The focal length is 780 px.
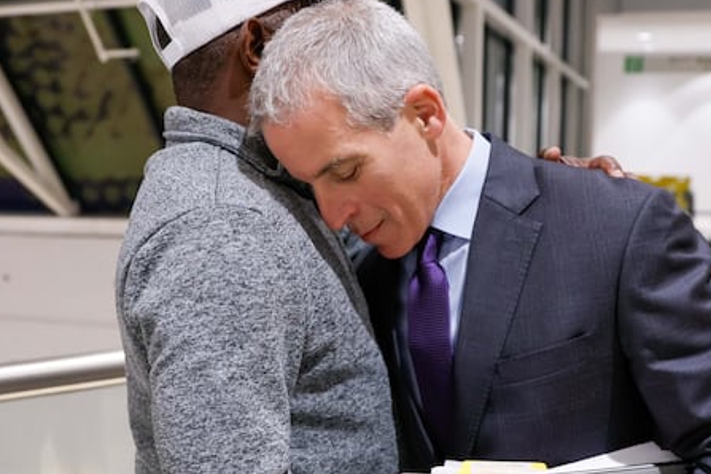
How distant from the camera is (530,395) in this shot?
1.12 meters

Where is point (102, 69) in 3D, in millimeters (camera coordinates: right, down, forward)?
(-1961, -1302, 6004)

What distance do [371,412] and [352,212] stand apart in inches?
11.7

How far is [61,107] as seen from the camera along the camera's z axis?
6.35 metres

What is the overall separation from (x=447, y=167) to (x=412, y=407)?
1.22 feet

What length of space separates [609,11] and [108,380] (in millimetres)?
12900

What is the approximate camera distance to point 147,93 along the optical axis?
6.11m

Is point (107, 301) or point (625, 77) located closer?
point (107, 301)

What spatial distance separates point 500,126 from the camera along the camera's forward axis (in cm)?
747

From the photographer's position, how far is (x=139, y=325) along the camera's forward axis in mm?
937

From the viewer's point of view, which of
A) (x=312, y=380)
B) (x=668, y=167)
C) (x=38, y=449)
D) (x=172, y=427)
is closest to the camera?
(x=172, y=427)

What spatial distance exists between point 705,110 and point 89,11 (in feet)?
47.6

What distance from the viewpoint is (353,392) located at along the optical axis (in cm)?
111

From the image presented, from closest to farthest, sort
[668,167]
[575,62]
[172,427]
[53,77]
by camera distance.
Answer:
[172,427] → [53,77] → [575,62] → [668,167]

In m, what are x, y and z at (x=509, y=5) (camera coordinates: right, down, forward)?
(1.52, -2.28, 7.58)

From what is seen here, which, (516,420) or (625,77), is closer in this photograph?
(516,420)

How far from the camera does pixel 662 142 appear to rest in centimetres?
1680

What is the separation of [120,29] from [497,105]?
346 centimetres

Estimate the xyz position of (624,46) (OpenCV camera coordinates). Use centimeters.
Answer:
(581, -411, 1665)

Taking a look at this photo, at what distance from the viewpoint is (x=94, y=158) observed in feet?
22.0

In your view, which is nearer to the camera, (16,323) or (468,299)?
(468,299)

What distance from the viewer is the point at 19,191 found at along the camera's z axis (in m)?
7.09

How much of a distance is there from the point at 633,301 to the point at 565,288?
0.31 feet
